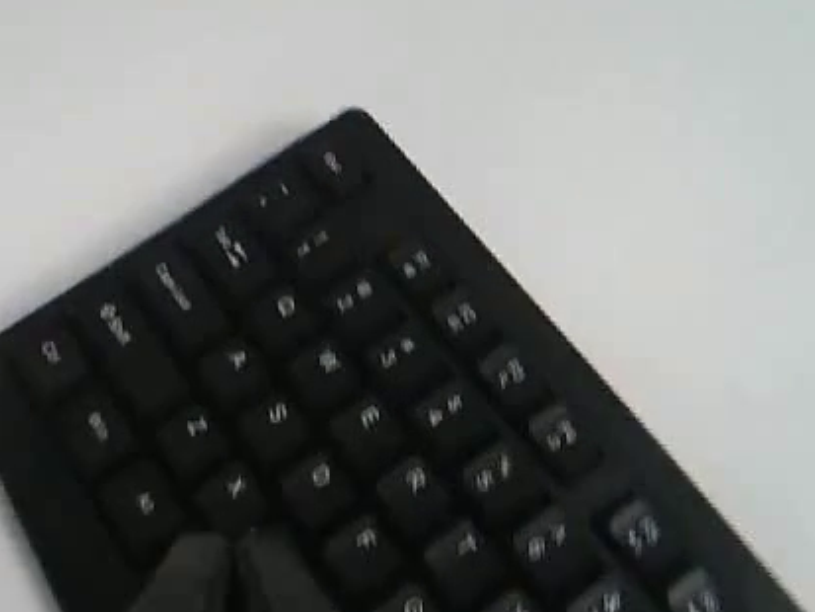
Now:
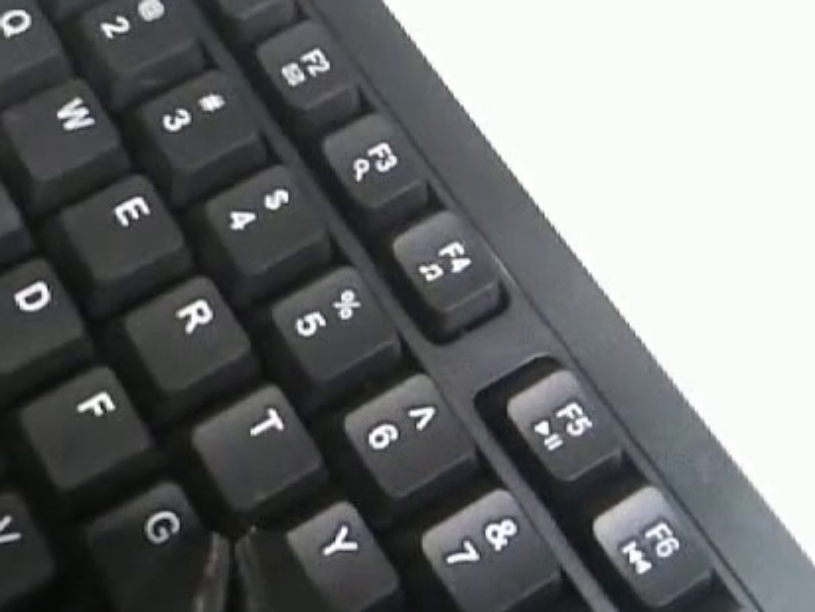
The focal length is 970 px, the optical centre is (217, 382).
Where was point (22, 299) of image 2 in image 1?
[315, 477]
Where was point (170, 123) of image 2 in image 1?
[385, 359]
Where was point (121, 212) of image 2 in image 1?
[364, 416]
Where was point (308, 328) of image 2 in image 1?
[483, 480]
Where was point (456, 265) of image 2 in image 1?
[569, 437]
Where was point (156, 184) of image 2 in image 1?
[382, 397]
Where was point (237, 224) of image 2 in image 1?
[433, 419]
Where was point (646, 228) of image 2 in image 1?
[692, 393]
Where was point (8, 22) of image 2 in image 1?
[282, 305]
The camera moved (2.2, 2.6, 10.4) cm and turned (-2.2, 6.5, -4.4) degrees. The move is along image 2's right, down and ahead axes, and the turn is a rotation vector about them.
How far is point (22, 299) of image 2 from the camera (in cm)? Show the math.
In image 1: (315, 477)
Lens distortion: small
With the camera's turn undone = (315, 477) rotated by (2.2, -6.5, 4.4) degrees = (199, 442)
Shift in x = 199 − 22 = 177 px
Pixels from centre = 199 − 217 = -18 px
Depth = (focal length × move right − pixels from centre × move ahead) / shift = (970 × 2.2 − (-18) × 10.4) / 177 = (2134 − (-187.2)) / 177 = 2321.2 / 177 = 13.1 cm
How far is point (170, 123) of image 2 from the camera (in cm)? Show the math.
In image 1: (385, 359)
Lens distortion: small
With the camera's turn undone = (385, 359) rotated by (2.2, -6.5, 4.4) degrees = (276, 331)
Shift in y = 331 − 123 = 208 px
Pixels from centre = 331 − 382 = -51 px
Depth = (focal length × move down − pixels from centre × move ahead) / shift = (970 × 2.6 − (-51) × 10.4) / 208 = (2522 − (-530.4)) / 208 = 3052.4 / 208 = 14.7 cm
